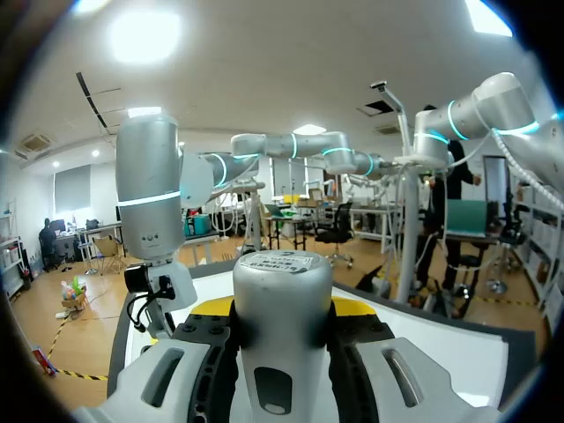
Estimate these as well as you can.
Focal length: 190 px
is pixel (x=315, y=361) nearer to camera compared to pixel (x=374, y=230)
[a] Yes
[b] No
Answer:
[a] Yes
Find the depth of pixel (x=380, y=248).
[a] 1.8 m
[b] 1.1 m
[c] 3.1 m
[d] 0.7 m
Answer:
[c] 3.1 m
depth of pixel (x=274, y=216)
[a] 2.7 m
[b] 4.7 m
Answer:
[a] 2.7 m
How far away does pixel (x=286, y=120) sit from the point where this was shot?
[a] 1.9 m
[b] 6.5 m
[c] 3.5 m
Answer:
[c] 3.5 m
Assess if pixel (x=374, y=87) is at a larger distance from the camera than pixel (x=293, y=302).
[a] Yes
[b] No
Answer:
[a] Yes
